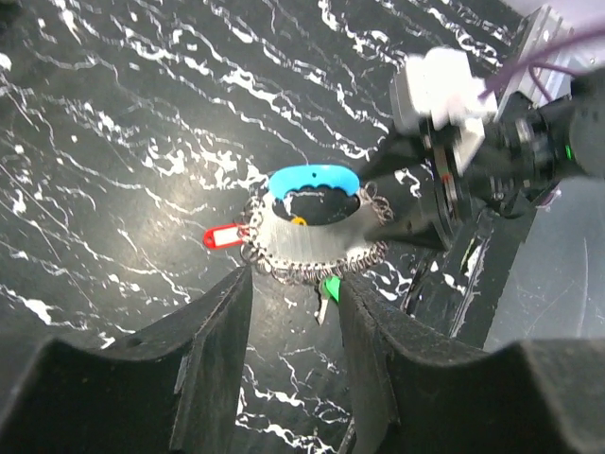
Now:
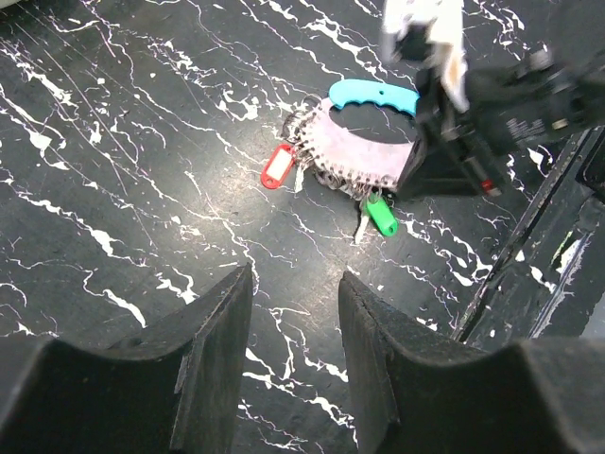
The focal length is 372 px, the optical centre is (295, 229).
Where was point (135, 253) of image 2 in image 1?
[75, 316]
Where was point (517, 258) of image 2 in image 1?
[432, 269]
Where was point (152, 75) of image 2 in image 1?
[74, 138]
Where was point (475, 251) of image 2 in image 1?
[395, 268]
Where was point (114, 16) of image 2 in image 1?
[27, 83]
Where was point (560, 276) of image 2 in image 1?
[468, 279]
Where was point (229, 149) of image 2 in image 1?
[160, 203]
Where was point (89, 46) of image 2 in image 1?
[2, 116]
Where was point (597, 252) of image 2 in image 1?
[495, 254]
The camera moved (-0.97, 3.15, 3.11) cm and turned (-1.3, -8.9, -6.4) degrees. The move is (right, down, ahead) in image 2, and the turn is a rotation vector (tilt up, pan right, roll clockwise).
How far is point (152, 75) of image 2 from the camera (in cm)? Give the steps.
Match in image 1: (74, 138)
Lens distortion: small
Without the rotation = (74, 138) rotated by (1.3, 8.9, 6.4) degrees = (156, 116)
Shift in y = 116 - 75 = 41 px
Pixels from centre = 116 - 229 = -113 px
Depth = (focal length · move down - pixels from centre · move ahead) / shift = (372 · 3.15 - (-113) · 3.11) / 41 = (1171.8 - (-351.43)) / 41 = 1523.23 / 41 = 37.2 cm
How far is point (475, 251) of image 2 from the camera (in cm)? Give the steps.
Match in image 1: (395, 268)
Lens distortion: small
Without the rotation = (395, 268) rotated by (1.3, 8.9, 6.4) degrees = (455, 276)
Shift in y = 276 - 251 = 25 px
Pixels from centre = 276 - 229 = 47 px
Depth = (focal length · move down - pixels from centre · move ahead) / shift = (372 · 3.15 - 47 · 3.11) / 25 = (1171.8 - 146.17) / 25 = 1025.63 / 25 = 41.0 cm
